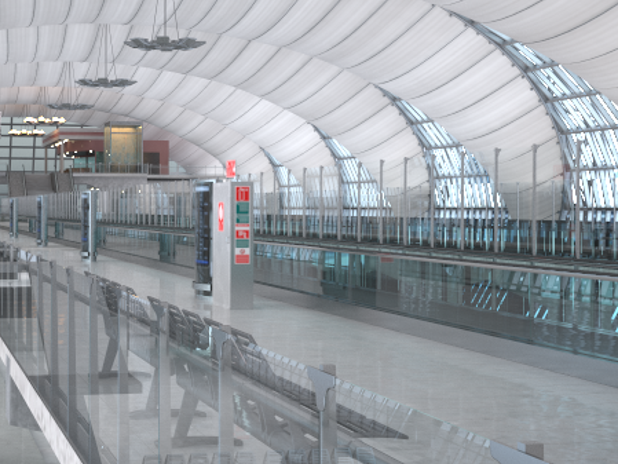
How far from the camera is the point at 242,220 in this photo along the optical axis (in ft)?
57.0

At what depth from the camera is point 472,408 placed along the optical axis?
904cm

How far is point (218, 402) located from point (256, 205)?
22.4 meters

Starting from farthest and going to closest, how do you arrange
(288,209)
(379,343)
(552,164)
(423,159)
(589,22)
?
(589,22) > (288,209) > (423,159) > (552,164) > (379,343)

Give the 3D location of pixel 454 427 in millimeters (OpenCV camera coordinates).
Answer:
(254, 344, 2201)

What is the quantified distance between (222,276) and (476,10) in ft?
127

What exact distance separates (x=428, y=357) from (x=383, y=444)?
9636mm

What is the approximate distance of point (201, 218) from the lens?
19.1 m

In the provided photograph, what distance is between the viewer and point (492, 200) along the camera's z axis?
15.9 m

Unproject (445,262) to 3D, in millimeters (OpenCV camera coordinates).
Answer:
(1460, 325, 13495)

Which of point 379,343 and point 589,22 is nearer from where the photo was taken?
point 379,343

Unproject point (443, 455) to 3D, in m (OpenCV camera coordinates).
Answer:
(0.24, 0.40, 2.25)

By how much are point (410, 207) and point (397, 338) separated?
4799mm

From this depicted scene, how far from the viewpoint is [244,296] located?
57.1ft

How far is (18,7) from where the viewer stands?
6243 cm

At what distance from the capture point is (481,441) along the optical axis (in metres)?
2.10

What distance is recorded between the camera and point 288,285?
19.0 m

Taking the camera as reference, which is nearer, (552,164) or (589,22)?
(552,164)

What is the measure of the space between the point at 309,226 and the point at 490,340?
10.8 m

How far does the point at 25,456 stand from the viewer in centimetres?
3101

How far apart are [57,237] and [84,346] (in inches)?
1697

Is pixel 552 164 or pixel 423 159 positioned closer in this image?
pixel 552 164

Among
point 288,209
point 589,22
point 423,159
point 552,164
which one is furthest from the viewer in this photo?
point 589,22
